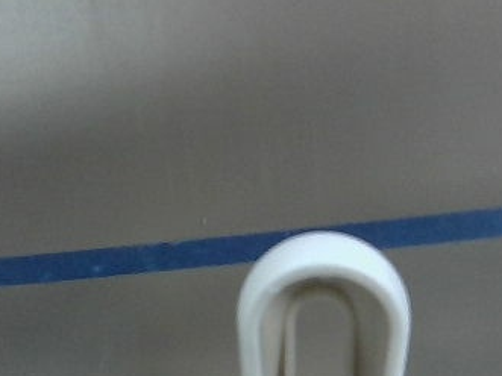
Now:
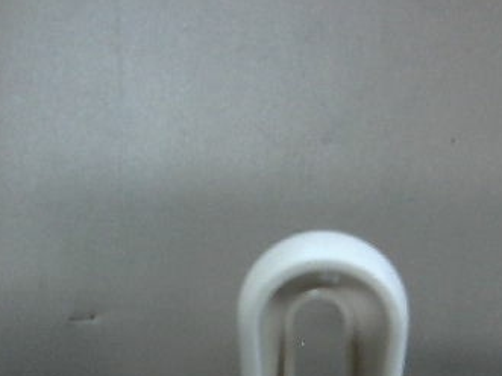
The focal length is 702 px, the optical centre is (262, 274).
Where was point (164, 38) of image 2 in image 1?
out of view
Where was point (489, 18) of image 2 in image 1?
out of view
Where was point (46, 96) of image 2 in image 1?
out of view
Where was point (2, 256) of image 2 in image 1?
out of view
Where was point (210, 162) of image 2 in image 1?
out of view
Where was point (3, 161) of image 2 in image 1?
out of view
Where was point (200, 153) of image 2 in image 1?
out of view
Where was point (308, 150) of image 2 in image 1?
out of view
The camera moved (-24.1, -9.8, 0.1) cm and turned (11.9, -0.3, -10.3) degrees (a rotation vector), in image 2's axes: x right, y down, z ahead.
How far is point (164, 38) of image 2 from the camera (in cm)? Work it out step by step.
In image 1: out of view, so can't triangulate
Estimated depth: about 24.3 cm
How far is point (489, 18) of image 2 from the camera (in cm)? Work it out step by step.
In image 1: out of view, so can't triangulate
Estimated depth: about 23.4 cm
